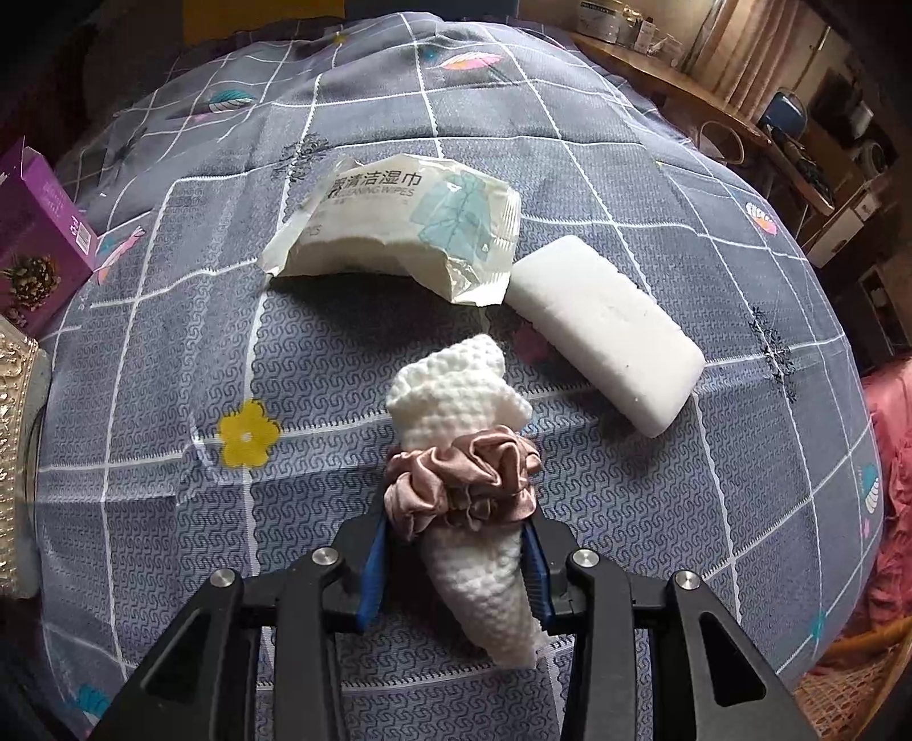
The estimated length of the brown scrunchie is 1.8 inches.
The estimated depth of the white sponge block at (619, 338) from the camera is 5.4 inches.
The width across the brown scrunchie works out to 1.0 inches.
